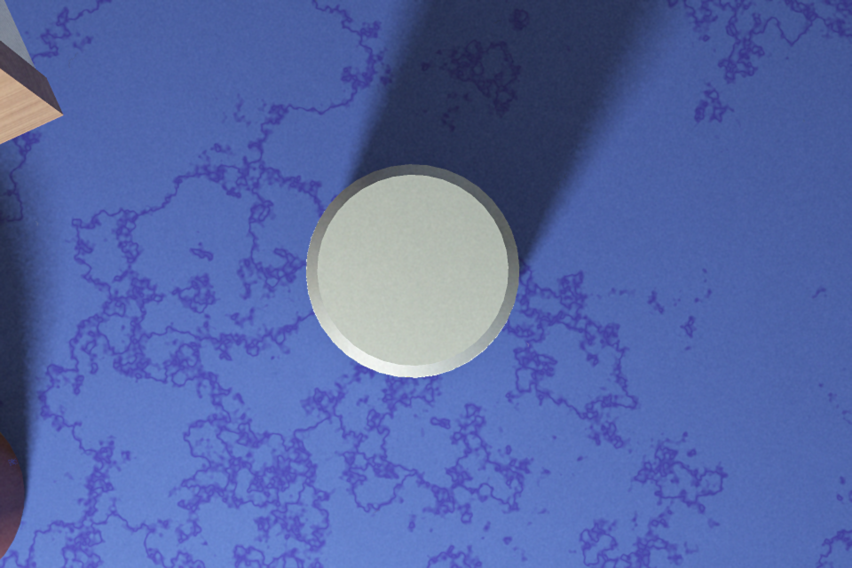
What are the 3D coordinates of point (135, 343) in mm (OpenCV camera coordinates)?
(-116, 23, 805)

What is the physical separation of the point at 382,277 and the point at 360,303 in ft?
0.038

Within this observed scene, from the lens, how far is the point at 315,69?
810 millimetres

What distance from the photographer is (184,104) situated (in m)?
0.809

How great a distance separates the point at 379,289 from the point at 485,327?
39mm

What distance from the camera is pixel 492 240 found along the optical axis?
27.50 inches

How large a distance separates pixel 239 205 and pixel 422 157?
7.6 centimetres

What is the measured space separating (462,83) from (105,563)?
238 millimetres

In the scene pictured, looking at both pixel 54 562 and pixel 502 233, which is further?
pixel 54 562

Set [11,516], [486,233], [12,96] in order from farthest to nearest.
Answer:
[11,516] → [486,233] → [12,96]

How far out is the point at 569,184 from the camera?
810mm

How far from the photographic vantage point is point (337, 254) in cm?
69.8

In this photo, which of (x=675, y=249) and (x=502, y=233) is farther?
(x=675, y=249)

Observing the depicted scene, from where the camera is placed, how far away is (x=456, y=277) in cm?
69.8

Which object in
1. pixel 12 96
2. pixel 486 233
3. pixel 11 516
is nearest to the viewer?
pixel 12 96

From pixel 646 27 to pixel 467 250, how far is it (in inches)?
6.48

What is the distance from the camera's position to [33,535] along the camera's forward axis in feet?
2.631

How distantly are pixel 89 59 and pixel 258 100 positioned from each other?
70 millimetres

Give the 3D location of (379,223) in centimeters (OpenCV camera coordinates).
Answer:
(-1.6, -2.1, 69.8)

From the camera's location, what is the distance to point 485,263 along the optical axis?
69.8cm

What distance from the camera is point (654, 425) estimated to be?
2.647 ft

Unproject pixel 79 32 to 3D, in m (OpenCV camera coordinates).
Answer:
(-0.139, -0.101, 0.810)
